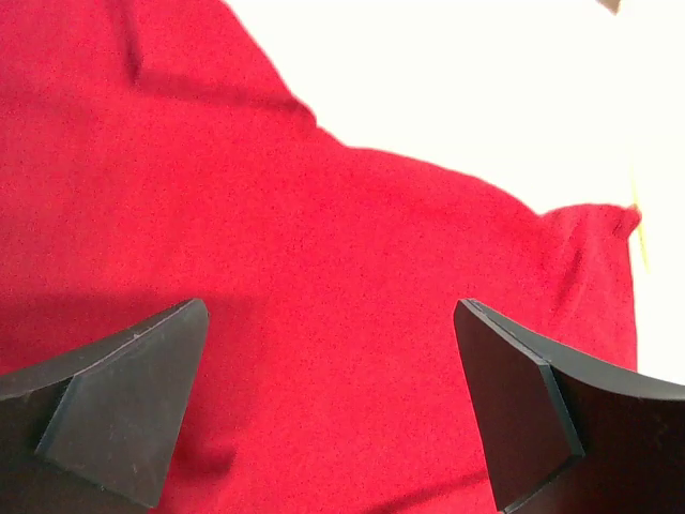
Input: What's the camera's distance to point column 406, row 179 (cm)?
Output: 29.0
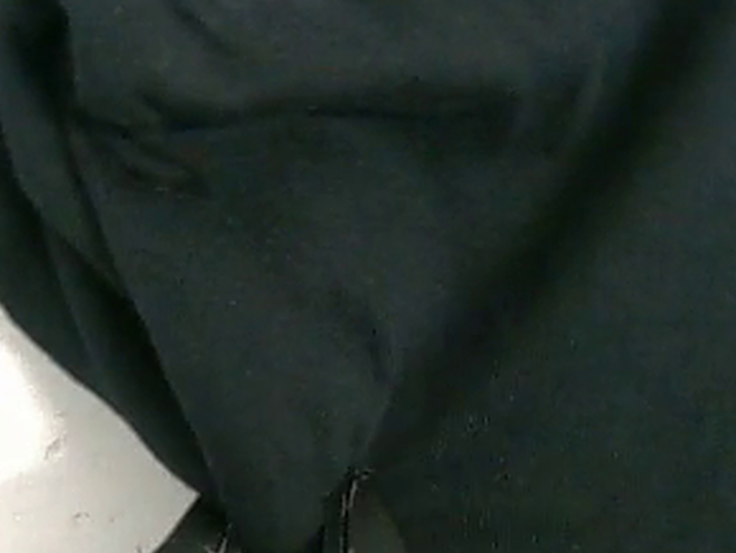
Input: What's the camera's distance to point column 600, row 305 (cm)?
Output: 14.9
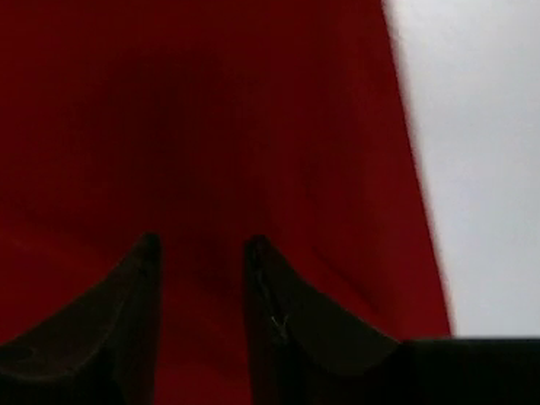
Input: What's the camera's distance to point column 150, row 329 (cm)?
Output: 11.3
